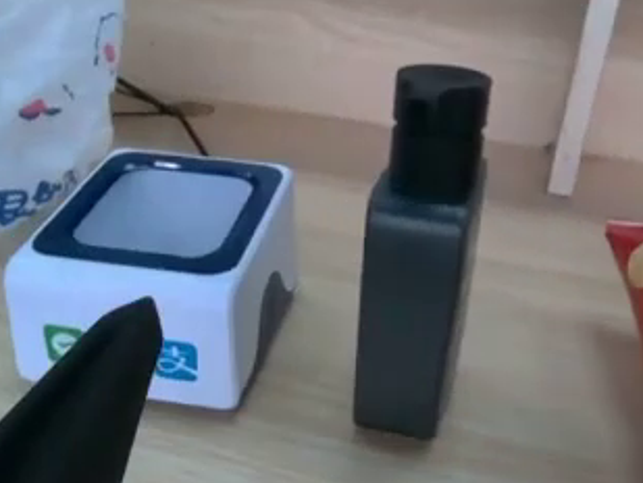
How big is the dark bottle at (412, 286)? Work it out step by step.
True span ≈ 13.4 cm
Edges: (392, 432), (444, 67)
Span in pixels = sqrt((444 - 392)^2 + (432 - 67)^2) = 369 px
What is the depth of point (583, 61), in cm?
44.3
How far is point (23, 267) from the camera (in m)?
0.26
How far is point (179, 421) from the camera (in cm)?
28.5
